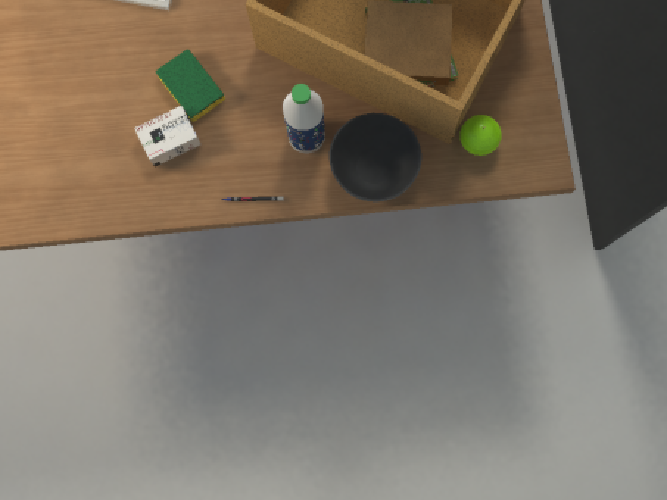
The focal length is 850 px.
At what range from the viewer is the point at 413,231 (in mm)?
2117

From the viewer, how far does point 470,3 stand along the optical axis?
5.131 ft

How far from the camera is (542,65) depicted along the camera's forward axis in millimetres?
1541

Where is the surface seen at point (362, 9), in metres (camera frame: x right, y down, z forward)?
(0.055, -0.450, 1.565)

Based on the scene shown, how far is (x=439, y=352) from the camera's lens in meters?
2.059

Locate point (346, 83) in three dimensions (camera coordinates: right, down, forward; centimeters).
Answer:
(2.4, -29.6, 148.9)

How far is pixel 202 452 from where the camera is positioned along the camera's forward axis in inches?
79.61

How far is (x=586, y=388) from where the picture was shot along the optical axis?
2.038 m

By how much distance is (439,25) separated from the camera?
1517 mm

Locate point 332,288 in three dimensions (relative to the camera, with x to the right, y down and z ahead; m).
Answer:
(-0.003, 0.095, 2.092)

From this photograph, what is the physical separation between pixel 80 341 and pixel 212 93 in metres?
0.854

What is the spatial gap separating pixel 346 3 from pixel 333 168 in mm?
341

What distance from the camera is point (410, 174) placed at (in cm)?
147.2

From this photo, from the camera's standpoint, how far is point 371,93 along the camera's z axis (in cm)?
147.4
